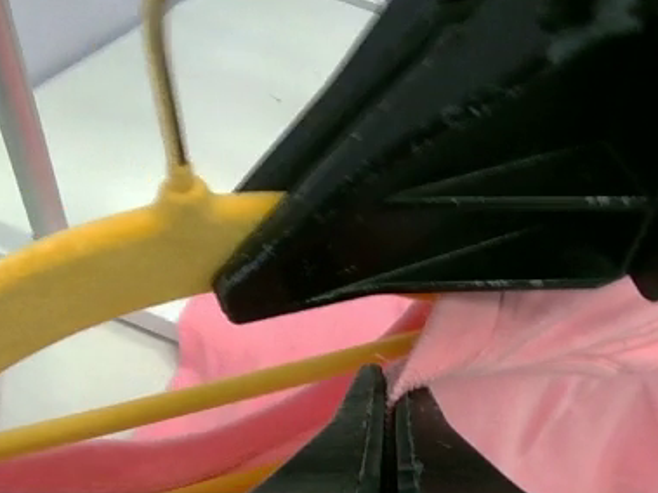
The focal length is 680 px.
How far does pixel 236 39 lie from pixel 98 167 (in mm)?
255

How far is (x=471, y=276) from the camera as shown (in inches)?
5.30

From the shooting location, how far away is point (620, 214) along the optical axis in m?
0.121

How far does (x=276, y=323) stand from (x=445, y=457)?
0.397m

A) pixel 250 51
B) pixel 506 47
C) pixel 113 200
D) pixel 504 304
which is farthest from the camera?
pixel 250 51

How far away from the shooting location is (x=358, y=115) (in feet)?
0.374

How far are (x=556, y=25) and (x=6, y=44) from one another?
0.397m

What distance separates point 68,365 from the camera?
48.8 centimetres

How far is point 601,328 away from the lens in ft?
0.526

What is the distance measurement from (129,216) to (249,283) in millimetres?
24

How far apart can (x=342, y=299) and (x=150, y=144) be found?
56.4 cm

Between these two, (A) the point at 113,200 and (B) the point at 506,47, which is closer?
(B) the point at 506,47

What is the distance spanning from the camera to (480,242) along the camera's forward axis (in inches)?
5.31

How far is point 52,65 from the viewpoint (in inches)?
28.74

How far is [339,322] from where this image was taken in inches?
19.73

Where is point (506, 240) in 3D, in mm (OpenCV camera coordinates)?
(36, -1, 135)

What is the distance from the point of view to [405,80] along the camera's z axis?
10.6cm

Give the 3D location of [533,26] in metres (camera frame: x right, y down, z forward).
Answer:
(0.027, -0.029, 0.090)

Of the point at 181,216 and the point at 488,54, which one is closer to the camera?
the point at 488,54

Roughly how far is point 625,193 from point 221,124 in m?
0.605

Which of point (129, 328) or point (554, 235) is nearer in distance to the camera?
point (554, 235)

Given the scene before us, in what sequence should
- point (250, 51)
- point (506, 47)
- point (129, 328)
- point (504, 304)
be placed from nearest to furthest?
point (506, 47)
point (504, 304)
point (129, 328)
point (250, 51)

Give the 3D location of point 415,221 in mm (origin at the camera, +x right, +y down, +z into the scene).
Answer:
(16, -5, 125)
